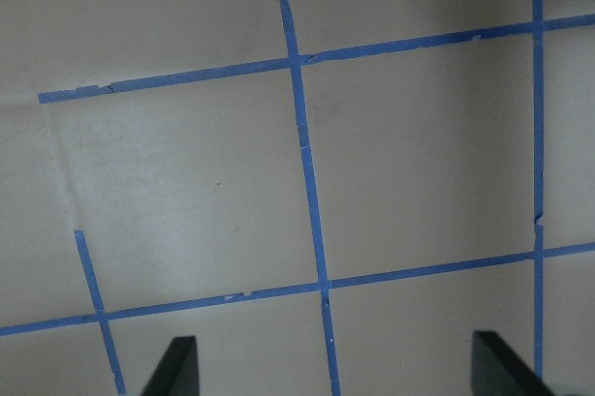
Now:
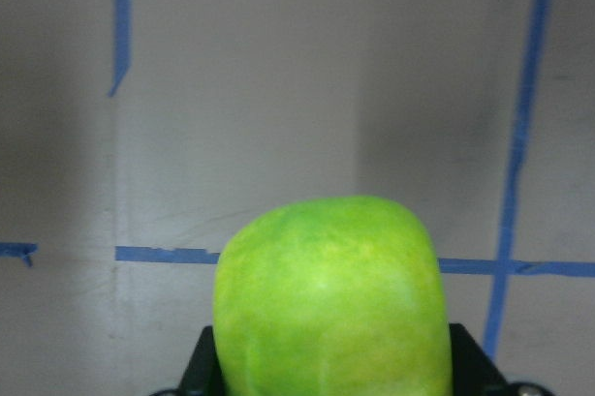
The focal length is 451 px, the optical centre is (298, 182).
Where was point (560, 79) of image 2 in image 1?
out of view
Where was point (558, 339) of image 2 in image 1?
[345, 105]
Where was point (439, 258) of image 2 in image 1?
[251, 63]
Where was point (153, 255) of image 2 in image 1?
[64, 96]
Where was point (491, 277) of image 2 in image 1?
[289, 70]
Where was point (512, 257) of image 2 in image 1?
[298, 52]
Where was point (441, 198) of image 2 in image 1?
[242, 19]
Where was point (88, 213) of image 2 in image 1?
[14, 74]
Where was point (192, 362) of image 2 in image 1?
on the gripper
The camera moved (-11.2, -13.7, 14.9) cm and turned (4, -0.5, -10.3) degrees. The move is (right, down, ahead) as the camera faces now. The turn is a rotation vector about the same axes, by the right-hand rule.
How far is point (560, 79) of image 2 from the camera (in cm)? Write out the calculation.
Match in image 1: out of view, so can't triangulate
Estimated depth ≈ 26.6 cm
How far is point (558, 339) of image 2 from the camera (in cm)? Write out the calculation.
Match in image 1: (345, 105)
Lens distortion: small
Without the rotation = (345, 105) rotated by (-4, 0.5, 10.3) degrees = (359, 147)
Parallax in x = 359 - 558 = -199 px
Pixels from centre = 359 - 298 = 61 px
Depth = (focal length × move right - pixels from centre × move ahead) / parallax = (451 × (-11.2) - 61 × 14.9) / (-199) = (-5051.2 - 908.9) / (-199) = -5960.1 / (-199) = 30.0 cm
